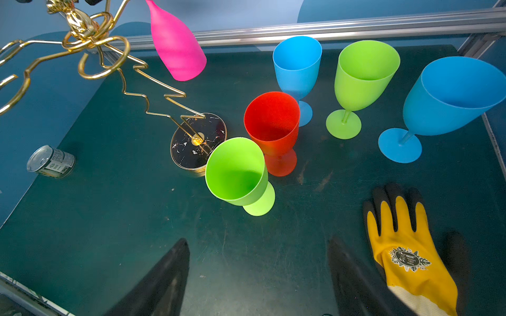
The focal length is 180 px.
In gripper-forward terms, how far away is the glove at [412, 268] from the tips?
In the pointing direction, the distance still to close between the jaws and the glove at [412, 268] is 95 mm.
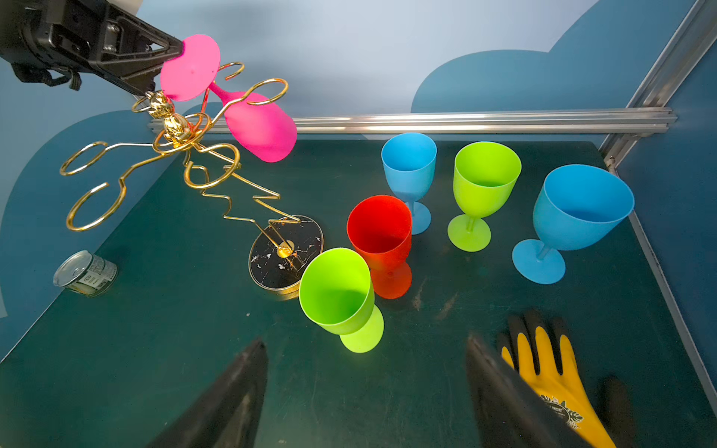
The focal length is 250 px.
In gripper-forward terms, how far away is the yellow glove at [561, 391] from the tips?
In the pointing direction, the distance still to close between the jaws and the yellow glove at [561, 391] is 104 mm.
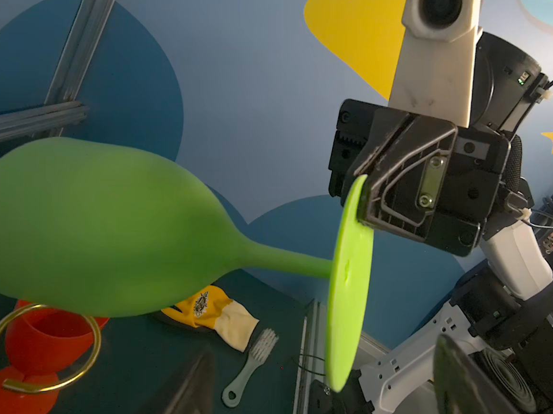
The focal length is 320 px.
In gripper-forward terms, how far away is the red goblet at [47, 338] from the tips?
In the pointing direction, the distance still to close between the jaws and the red goblet at [47, 338] is 147 mm.
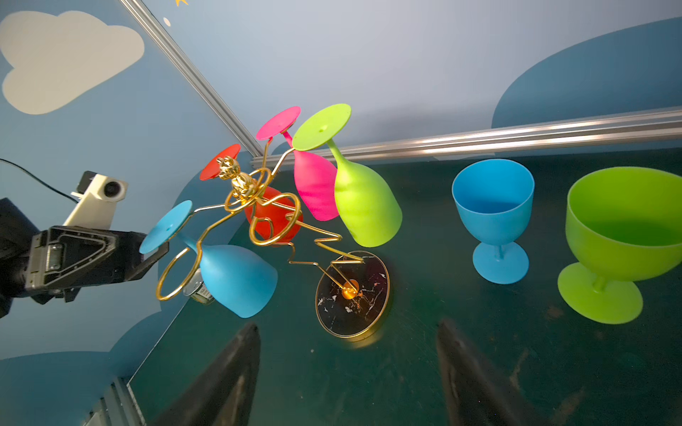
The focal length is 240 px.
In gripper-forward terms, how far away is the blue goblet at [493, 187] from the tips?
In the pointing direction, the distance still to close between the jaws and the blue goblet at [493, 187] is 231 mm.
